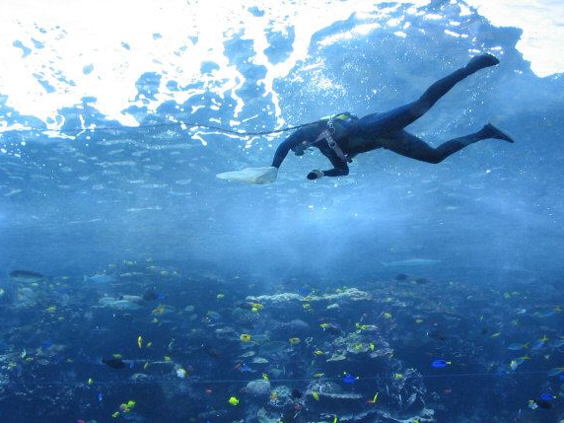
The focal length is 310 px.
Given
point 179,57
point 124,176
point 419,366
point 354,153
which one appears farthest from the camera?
point 124,176

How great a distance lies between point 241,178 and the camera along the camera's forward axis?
4734 mm

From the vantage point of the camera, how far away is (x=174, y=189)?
24.3m

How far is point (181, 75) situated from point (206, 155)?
7.31 metres

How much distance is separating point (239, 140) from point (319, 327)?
10983 millimetres

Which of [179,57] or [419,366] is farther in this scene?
[419,366]

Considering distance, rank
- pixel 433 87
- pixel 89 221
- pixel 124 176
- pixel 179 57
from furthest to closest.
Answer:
pixel 89 221, pixel 124 176, pixel 179 57, pixel 433 87

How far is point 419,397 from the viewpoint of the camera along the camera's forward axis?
11544 mm

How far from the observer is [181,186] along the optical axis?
940 inches

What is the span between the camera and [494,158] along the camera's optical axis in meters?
20.4

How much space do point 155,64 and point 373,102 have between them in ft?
31.2

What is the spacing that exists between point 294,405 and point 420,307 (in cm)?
971

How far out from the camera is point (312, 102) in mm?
14117

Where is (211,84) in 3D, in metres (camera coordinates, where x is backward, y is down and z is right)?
(-12.71, -5.31, -2.94)

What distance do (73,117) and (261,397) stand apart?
1446 centimetres

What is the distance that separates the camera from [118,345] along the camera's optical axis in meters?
15.4

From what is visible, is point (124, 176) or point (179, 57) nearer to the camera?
point (179, 57)

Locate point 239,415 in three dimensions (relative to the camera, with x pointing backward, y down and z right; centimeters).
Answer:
(-1103, 738, -155)

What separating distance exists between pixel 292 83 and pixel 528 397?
53.5 ft

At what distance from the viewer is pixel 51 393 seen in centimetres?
1221

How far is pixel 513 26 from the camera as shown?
10.1 metres

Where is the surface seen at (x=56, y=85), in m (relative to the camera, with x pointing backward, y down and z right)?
(-11.74, -4.88, -8.71)

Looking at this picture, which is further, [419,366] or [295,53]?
[419,366]
